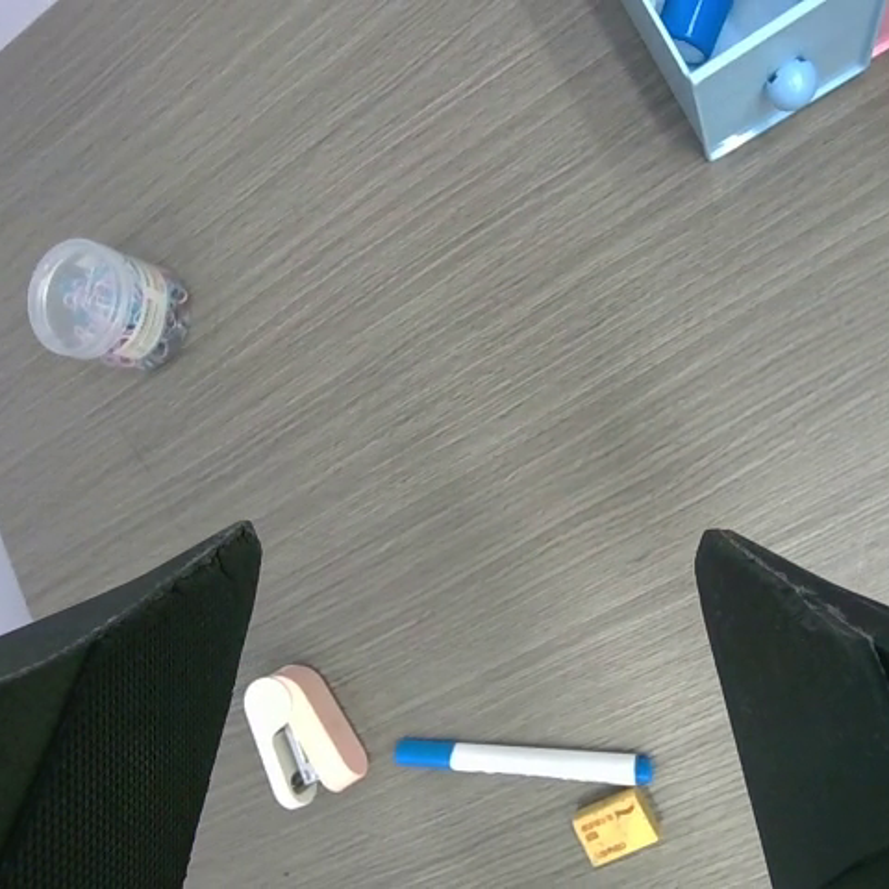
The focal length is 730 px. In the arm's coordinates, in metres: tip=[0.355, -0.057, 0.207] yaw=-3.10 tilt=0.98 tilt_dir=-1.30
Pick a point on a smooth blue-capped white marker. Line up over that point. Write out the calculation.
Smooth blue-capped white marker: at (625, 769)
Spot straight below the gripper: (621, 516)
Offset right in the image ≈ 0.002 m
Offset up in the image ≈ -0.110 m
Image right, in the arm's axes = (cos(yaw), sin(yaw)) = (cos(-3.10), sin(-3.10)) = (-0.999, -0.042)
Image up, in the arm's axes = (-sin(yaw), cos(yaw)) = (0.042, -0.999)
Move = offset right × image right + offset up × image up = 0.002 × (-0.999, -0.042) + (-0.110) × (0.042, -0.999) = (-0.007, 0.110) m
Target = tip + move = (0.355, -0.057) + (-0.007, 0.110) = (0.348, 0.053) m
Distance to move = √((-0.007)² + 0.110²) = 0.110 m
Lined up before moving (within 0.02 m)? 0.110 ≥ 0.02, so no
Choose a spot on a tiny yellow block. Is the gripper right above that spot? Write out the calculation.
Tiny yellow block: at (617, 825)
Spot straight below the gripper: (621, 516)
Offset right in the image ≈ -0.001 m
Offset up in the image ≈ -0.133 m
Image right, in the arm's axes = (cos(yaw), sin(yaw)) = (cos(-3.10), sin(-3.10)) = (-0.999, -0.042)
Image up, in the arm's axes = (-sin(yaw), cos(yaw)) = (0.042, -0.999)
Move = offset right × image right + offset up × image up = -0.001 × (-0.999, -0.042) + (-0.133) × (0.042, -0.999) = (-0.005, 0.133) m
Target = tip + move = (0.355, -0.057) + (-0.005, 0.133) = (0.350, 0.076) m
Distance to move = √((-0.005)² + 0.133²) = 0.133 m
Lined up (within 0.02 m)? 0.133 ≥ 0.02, so no
